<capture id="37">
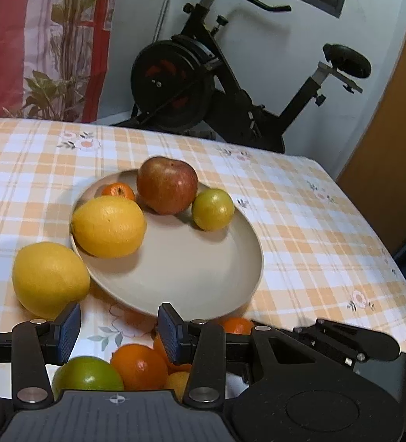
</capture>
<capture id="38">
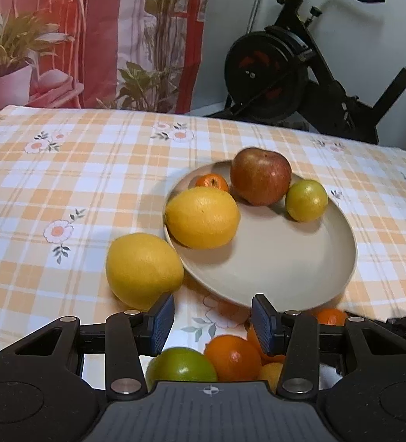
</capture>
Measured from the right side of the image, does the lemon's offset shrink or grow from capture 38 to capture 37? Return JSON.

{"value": "grow"}

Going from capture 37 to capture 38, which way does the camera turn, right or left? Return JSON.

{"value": "left"}

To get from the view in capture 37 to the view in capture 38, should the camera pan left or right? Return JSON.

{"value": "left"}

